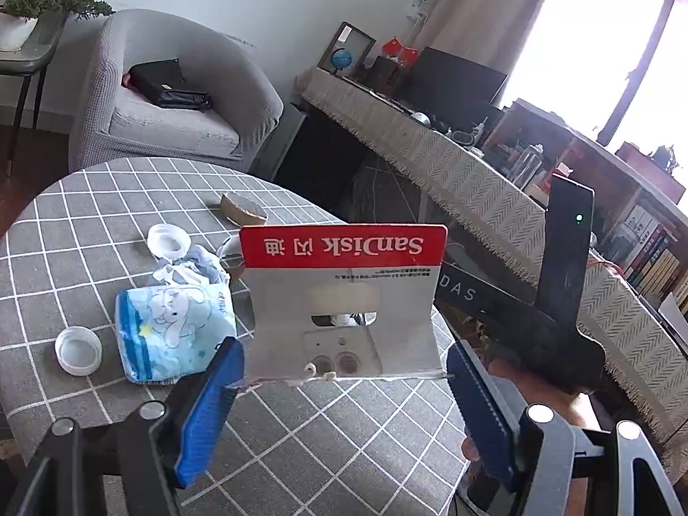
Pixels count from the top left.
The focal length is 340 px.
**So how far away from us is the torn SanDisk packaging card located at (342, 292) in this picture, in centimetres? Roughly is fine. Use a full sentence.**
Along the camera's viewing axis, the torn SanDisk packaging card located at (342, 292) is 13 centimetres out.

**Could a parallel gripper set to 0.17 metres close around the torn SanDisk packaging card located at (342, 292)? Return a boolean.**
true

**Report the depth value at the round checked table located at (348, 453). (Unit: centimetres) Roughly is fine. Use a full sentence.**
The round checked table located at (348, 453) has a depth from the camera of 20 centimetres.

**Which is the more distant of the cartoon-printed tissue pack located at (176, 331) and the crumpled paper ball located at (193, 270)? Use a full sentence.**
In terms of distance to the camera, between the cartoon-printed tissue pack located at (176, 331) and the crumpled paper ball located at (193, 270) the larger belongs to the crumpled paper ball.

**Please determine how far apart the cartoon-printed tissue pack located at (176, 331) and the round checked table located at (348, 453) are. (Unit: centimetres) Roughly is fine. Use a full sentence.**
distance from the cartoon-printed tissue pack located at (176, 331) to the round checked table located at (348, 453) is roughly 14 centimetres

